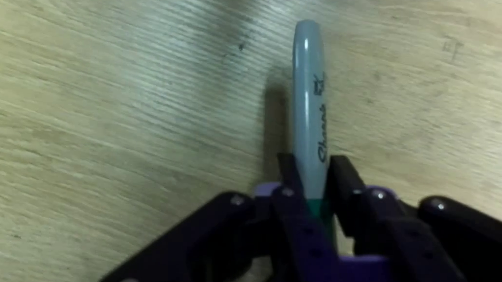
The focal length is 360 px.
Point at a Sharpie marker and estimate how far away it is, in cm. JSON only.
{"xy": [309, 91], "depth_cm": 16.9}
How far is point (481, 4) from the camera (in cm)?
24.3
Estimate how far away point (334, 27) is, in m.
0.227
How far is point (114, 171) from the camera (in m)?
0.199
